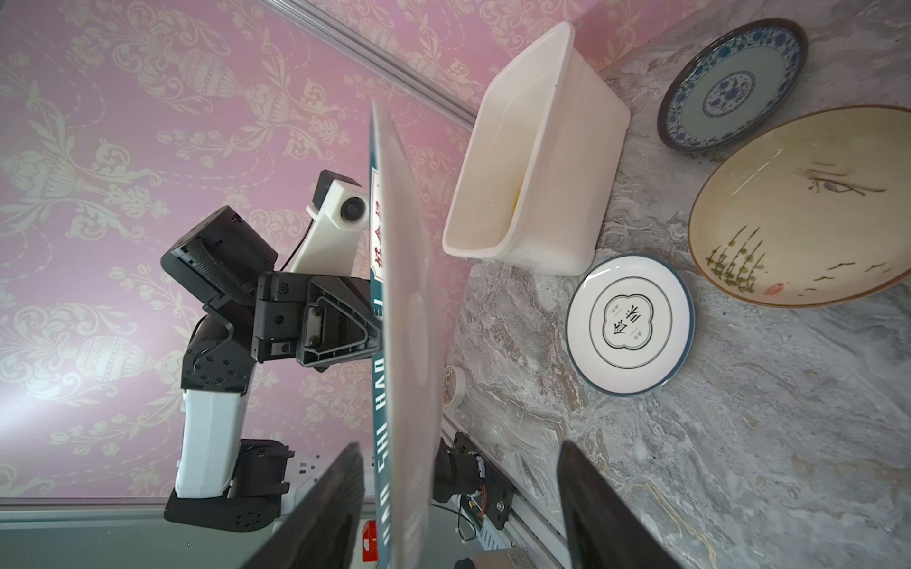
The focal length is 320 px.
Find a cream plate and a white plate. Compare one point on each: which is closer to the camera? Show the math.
Cream plate: pixel (802, 228), depth ≈ 30.5 cm
White plate: pixel (631, 321), depth ≈ 43.0 cm
Compare the depths: 30.5 < 43.0
Closer: cream plate
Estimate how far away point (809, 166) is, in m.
0.311
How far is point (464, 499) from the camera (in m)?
0.616
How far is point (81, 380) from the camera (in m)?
0.594
